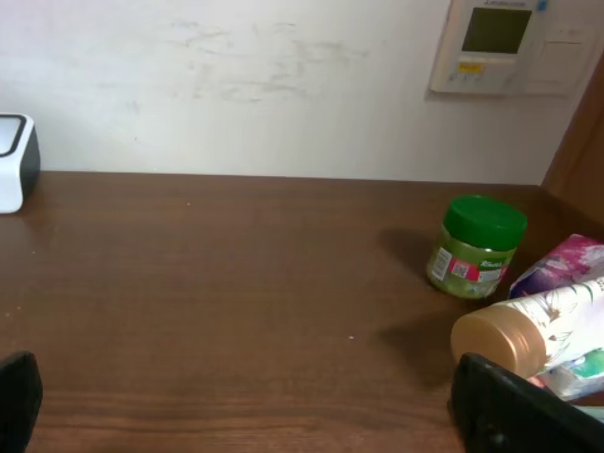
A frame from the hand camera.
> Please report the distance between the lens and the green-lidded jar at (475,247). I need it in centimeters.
36.0 centimeters.
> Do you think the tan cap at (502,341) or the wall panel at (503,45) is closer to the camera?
The tan cap.
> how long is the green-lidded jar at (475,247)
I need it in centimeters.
9.9 centimeters.
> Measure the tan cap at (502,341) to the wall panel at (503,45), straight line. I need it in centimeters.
49.2 centimeters.
